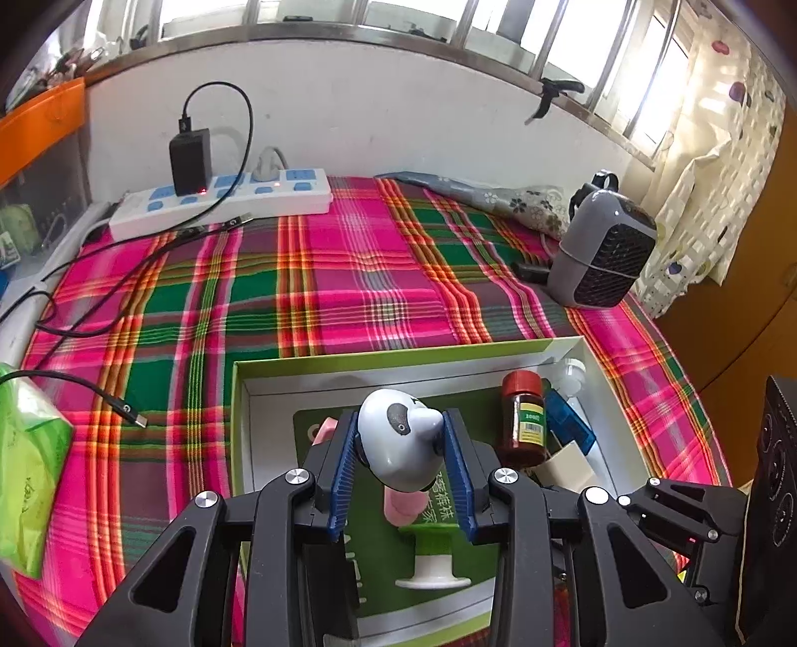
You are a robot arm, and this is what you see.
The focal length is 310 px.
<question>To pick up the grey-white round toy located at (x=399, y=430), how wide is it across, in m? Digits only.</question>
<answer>0.027</answer>
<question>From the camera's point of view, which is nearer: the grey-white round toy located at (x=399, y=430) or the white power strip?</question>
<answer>grey-white round toy</answer>
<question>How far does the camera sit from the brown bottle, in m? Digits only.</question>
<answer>0.150</answer>
